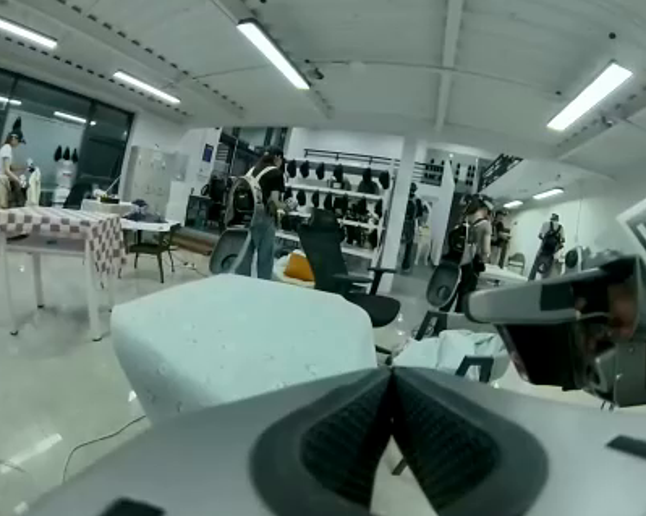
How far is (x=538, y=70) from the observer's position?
4.501ft

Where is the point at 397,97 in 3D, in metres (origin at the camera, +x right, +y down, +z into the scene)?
(0.944, -2.273, 2.932)

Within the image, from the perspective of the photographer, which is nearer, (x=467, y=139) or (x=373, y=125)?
(x=467, y=139)

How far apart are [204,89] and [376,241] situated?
154.82 inches

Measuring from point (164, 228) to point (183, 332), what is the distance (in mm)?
2571

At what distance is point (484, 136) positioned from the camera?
9.883 ft

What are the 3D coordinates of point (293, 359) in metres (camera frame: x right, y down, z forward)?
(-0.065, 0.207, 0.493)

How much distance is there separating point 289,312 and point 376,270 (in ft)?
4.308

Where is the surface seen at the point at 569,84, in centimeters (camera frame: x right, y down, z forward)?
(232.7, -178.5, 129.8)

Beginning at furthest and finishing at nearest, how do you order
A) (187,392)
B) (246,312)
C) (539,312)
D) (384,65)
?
(384,65) > (246,312) > (187,392) > (539,312)

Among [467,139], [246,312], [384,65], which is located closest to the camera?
[246,312]

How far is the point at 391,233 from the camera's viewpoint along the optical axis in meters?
3.749

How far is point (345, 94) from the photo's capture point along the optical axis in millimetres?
3255

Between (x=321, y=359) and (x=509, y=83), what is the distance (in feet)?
10.082

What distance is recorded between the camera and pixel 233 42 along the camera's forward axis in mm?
2386

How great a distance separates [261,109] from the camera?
437.3cm

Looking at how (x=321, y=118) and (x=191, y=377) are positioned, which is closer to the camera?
(x=191, y=377)

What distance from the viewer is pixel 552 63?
3.935ft

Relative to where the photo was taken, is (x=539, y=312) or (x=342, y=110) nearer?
(x=539, y=312)

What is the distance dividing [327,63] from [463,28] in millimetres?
1528

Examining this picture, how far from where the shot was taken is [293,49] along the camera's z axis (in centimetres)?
239.1

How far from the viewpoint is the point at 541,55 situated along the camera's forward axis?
1.194 m

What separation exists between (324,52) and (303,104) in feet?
5.158
